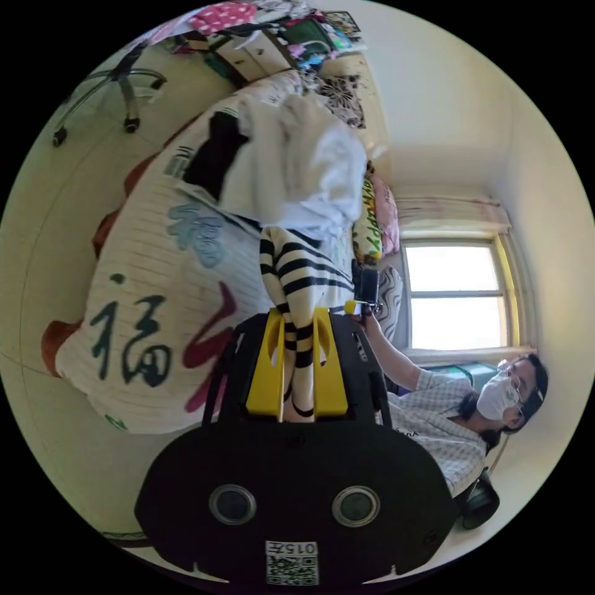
Operator: Check: point (382, 217) nearer than 0.6 m to camera? Answer yes or no.
Robot: no
Operator: Range to point (388, 318)?
Robot: 1.4 m
Operator: Estimate how far from the lens point (414, 168) is.
Robot: 1.6 m
Operator: Distance of point (437, 336) relative to point (403, 217)?
Robot: 1.5 m
